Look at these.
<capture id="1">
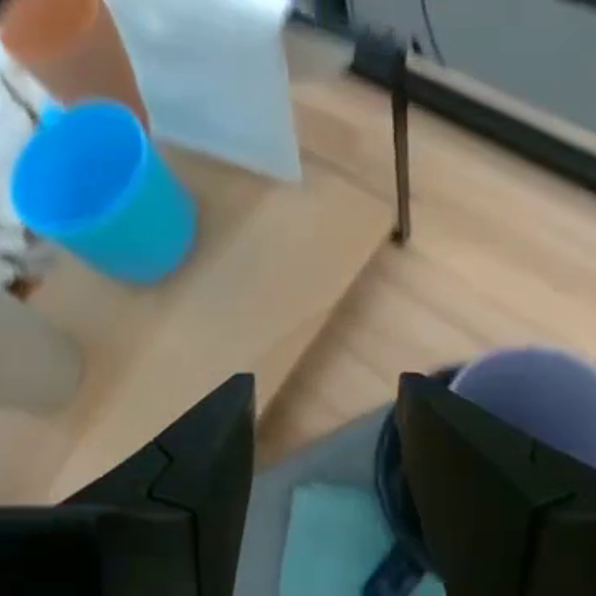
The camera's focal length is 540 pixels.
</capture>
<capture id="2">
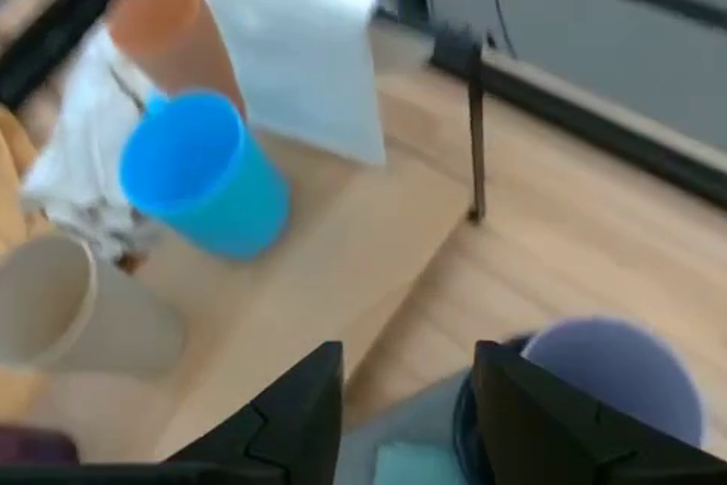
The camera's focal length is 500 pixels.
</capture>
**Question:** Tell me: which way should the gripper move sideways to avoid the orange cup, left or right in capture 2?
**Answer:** right

